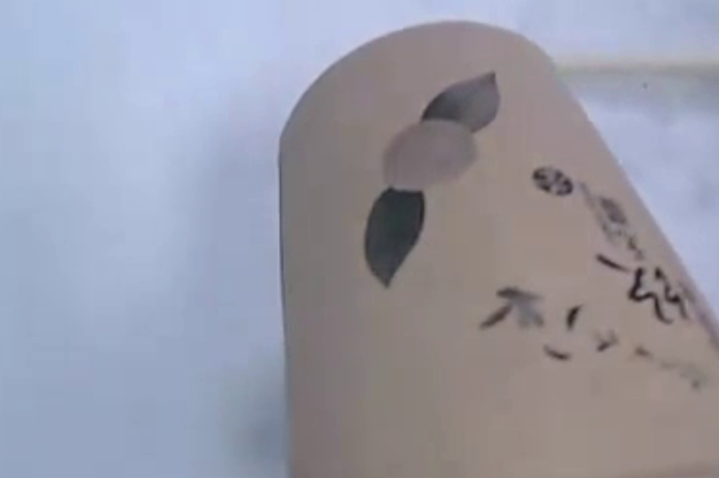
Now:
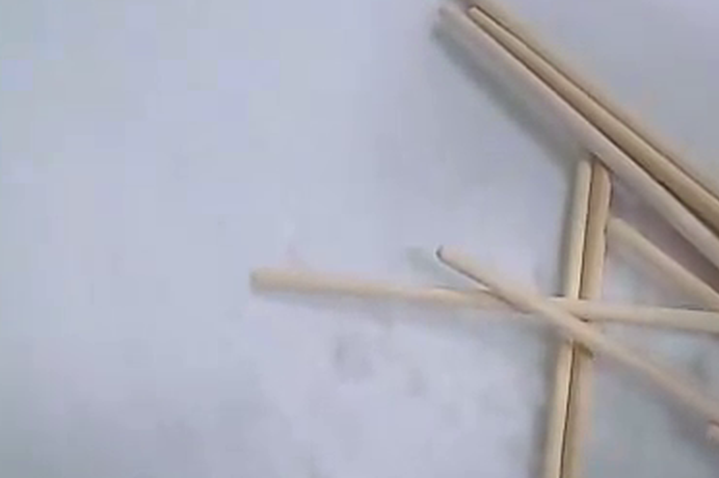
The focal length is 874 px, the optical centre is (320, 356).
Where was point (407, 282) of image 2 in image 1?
[695, 56]
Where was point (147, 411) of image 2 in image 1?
hidden
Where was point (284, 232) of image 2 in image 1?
[517, 3]
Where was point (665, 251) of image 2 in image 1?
out of view
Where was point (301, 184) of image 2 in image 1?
out of view
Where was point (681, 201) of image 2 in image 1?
out of view
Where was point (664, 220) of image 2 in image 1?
out of view
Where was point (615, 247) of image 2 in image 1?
out of view
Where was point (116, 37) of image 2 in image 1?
out of view
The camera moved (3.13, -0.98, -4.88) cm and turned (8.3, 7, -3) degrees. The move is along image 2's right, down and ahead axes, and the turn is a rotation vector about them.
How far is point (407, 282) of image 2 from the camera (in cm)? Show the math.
Match in image 1: (695, 56)
Lens distortion: small
Corrected for the turn = (695, 56) rotated by (-8.3, -7, 3) degrees = (574, 217)
Shift in x = 574 − 407 = 167 px
Pixels from centre = 574 − 320 = 254 px
Depth = (focal length × move right − pixels from centre × move ahead) ÷ shift = (874 × 3.13 − 254 × (-4.88)) ÷ 167 = (2735.62 − (-1239.52)) ÷ 167 = 3975.14 ÷ 167 = 23.8 cm
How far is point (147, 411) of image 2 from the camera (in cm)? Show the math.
Match in image 1: hidden, so can't triangulate
Depth ≈ 24.8 cm
